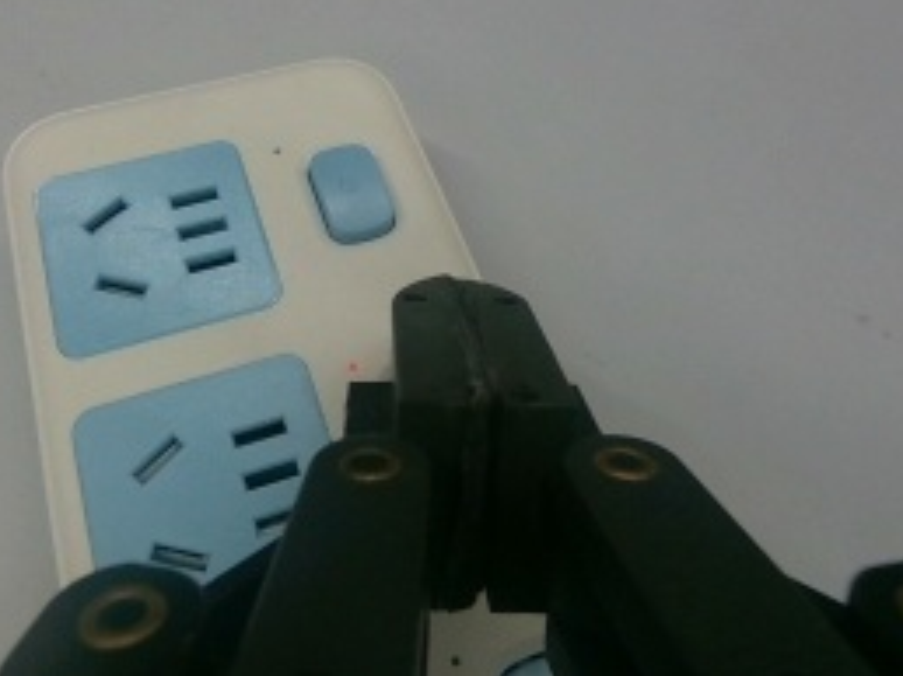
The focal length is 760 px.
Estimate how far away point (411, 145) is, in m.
0.135
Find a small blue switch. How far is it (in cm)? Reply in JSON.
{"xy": [351, 194], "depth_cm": 12.7}
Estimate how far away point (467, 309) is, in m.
0.093
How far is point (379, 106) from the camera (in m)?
0.138
